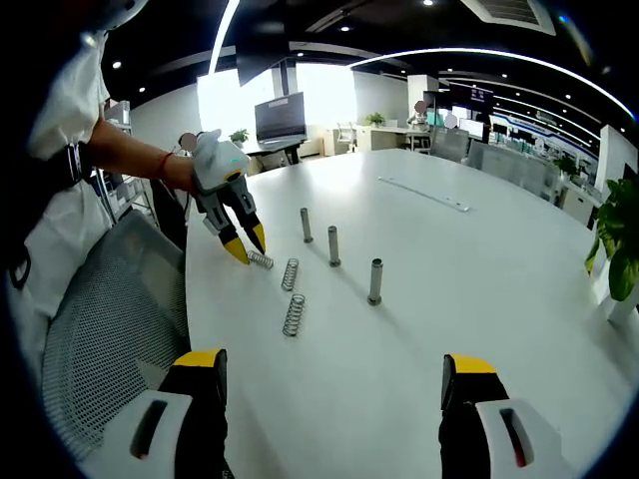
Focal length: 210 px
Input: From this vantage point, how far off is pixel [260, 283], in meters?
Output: 0.284
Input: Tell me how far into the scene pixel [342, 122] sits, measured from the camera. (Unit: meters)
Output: 4.010
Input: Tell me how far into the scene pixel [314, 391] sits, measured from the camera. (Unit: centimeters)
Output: 16.3
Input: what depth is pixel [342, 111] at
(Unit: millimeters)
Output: 4053
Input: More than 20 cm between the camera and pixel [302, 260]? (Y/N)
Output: Y.
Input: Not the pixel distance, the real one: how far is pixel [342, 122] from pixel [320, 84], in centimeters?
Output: 105.5
